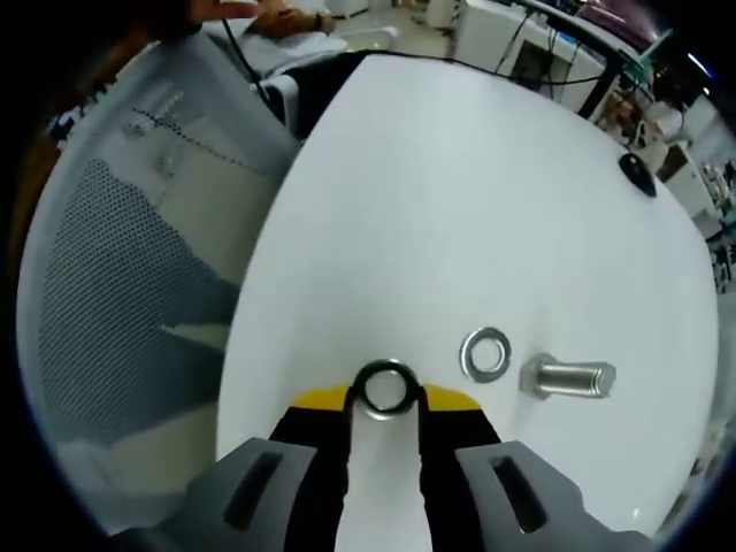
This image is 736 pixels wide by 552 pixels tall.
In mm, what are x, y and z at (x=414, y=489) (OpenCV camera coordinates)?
(24, 133, 112)

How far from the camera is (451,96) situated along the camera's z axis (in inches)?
8.05

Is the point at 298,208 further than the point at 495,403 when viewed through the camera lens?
Yes

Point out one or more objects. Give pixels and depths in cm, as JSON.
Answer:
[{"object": "white table", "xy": [460, 206], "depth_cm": 16.3}, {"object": "bolt", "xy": [570, 377], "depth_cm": 8.9}, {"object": "washer", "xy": [360, 388], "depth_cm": 12.7}]

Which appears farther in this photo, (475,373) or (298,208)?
(298,208)

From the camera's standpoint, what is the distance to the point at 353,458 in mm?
120

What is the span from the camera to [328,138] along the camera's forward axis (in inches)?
7.25

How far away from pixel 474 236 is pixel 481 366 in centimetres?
8.6

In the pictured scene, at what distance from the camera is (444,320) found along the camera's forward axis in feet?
0.467

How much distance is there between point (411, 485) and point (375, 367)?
0.086 meters

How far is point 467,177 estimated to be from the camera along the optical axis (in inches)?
6.72

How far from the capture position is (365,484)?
0.374ft

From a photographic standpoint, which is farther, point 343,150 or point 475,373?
point 343,150

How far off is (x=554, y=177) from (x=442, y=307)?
7.04 inches

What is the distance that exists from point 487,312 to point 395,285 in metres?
0.061

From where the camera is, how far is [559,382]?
9.6 cm

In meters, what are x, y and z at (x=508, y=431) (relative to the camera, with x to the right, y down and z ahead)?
(0.087, 0.099, 0.120)

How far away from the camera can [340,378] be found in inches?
5.29
